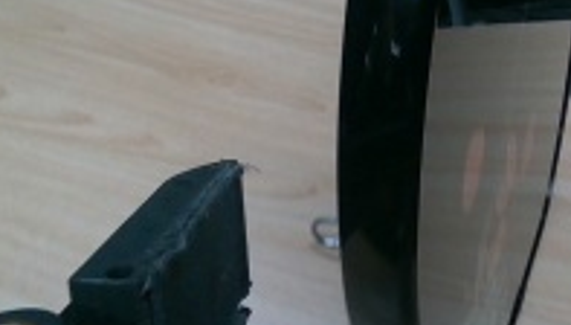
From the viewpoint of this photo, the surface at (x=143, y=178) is 28.7cm away.
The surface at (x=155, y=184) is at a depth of 28.5cm.
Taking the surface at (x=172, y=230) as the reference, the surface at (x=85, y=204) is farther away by 19.5cm.
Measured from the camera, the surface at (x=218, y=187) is 9.3cm away.
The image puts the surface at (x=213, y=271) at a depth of 8.8cm.
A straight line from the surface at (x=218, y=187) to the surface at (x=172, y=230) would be 1.4cm long.
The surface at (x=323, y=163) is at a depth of 29.2cm.
